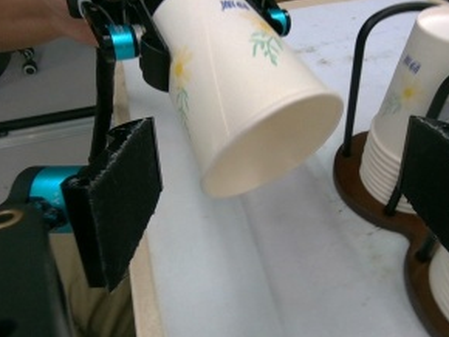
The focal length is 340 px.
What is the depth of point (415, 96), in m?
0.191
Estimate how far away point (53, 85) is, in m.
1.655
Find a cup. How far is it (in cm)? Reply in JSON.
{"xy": [259, 110], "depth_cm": 11.4}
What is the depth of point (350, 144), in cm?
27.9
